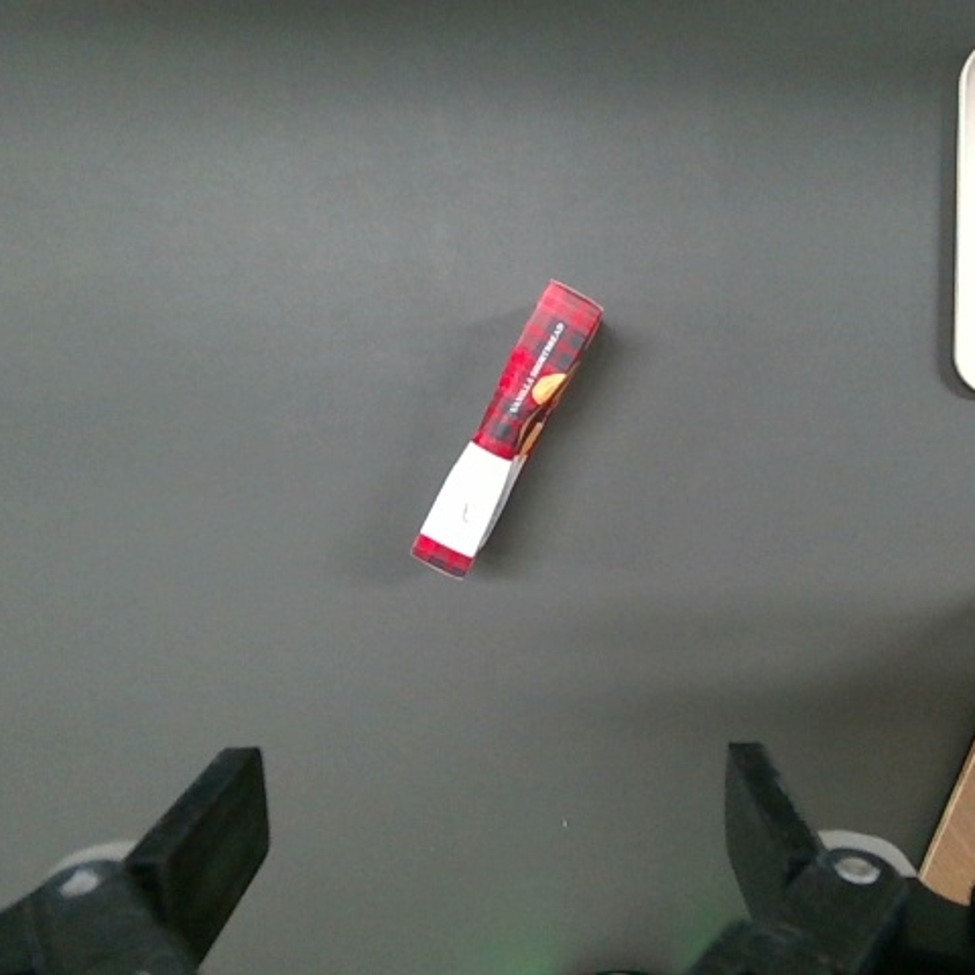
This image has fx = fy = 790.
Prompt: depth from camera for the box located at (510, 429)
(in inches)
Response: Roughly 20.7 inches

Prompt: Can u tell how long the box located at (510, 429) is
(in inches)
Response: Roughly 8.2 inches

